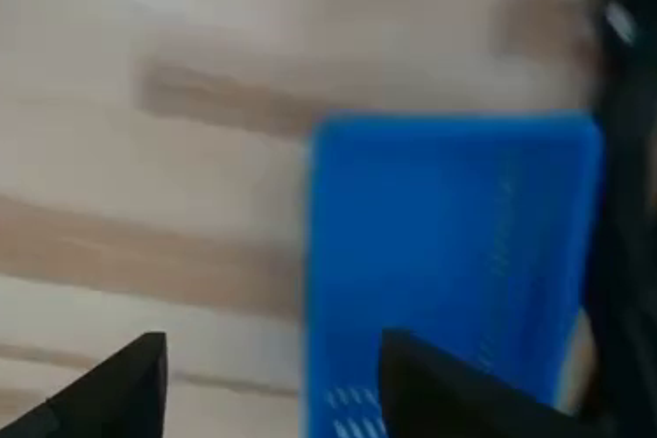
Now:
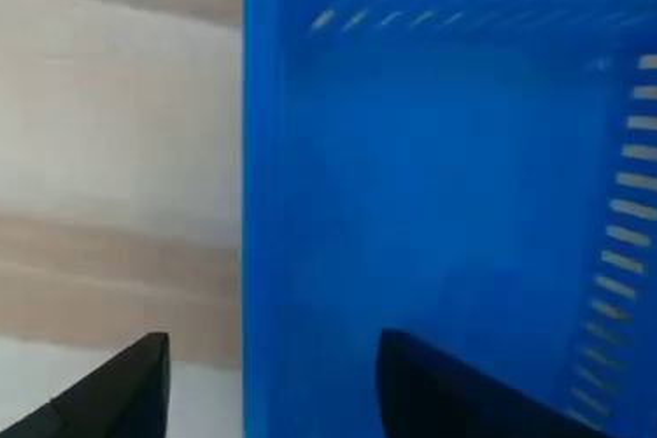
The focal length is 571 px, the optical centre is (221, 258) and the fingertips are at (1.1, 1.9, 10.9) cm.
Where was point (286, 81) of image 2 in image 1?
[340, 183]
